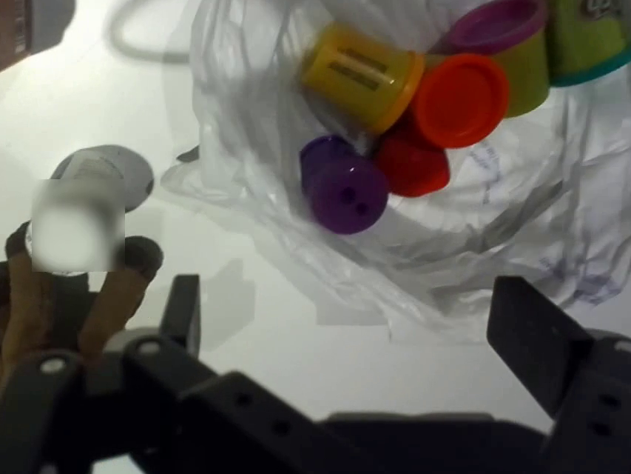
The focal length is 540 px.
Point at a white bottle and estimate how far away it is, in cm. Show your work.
Pixel: (76, 224)
Opposite edges: (33, 208), (122, 216)
Size in pixels = √((122 - 33)² + (216 - 208)²) = 89 px
Physical size ≈ 4.7 cm
Depth = focal length × physical size / size in pixels = 540 × 4.7 / 89 = 28.5 cm
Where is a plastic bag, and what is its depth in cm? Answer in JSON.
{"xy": [536, 215], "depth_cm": 34.3}
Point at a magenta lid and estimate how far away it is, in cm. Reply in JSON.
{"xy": [504, 22], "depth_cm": 30.6}
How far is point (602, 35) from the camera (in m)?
0.30
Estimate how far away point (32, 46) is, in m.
0.31
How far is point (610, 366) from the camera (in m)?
0.11
